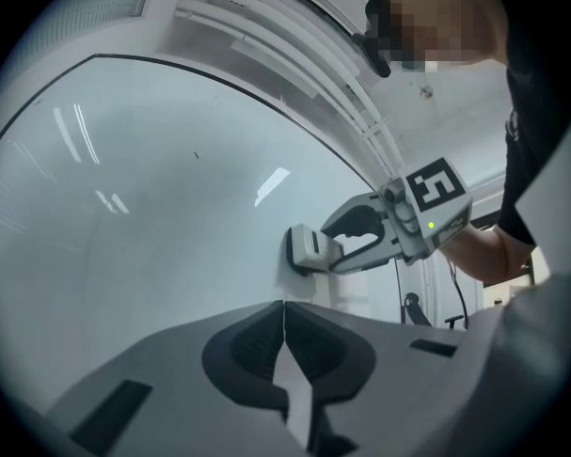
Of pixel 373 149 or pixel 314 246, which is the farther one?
pixel 373 149

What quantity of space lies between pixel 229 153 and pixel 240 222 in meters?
0.11

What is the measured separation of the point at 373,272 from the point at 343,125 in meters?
2.11

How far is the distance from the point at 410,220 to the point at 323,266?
12.6cm

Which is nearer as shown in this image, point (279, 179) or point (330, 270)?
point (330, 270)

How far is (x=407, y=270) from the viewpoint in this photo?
1.59 m

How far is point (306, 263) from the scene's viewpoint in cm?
17.2

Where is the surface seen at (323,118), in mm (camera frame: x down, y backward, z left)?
(-1422, -1532, -482)

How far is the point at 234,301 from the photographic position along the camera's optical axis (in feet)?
0.44

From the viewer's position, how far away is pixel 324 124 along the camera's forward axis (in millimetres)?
1448

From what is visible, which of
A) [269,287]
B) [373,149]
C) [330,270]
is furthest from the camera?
[373,149]

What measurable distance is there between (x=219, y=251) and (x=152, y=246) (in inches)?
2.60

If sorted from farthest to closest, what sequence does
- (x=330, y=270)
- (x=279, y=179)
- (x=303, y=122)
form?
1. (x=303, y=122)
2. (x=279, y=179)
3. (x=330, y=270)

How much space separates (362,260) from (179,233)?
0.21m

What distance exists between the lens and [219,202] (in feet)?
0.51

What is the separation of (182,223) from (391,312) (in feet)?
2.16

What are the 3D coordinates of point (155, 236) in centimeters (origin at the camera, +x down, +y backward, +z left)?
(0.7, -10.6, 12.2)

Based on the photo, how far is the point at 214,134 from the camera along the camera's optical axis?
0.581ft

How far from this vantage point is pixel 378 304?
0.34 metres

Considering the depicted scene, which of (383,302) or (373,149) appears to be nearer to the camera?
(383,302)

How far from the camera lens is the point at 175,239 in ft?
0.38

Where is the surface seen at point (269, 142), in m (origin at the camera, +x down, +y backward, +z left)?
(-0.163, -0.245, 0.030)

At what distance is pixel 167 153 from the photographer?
130 millimetres
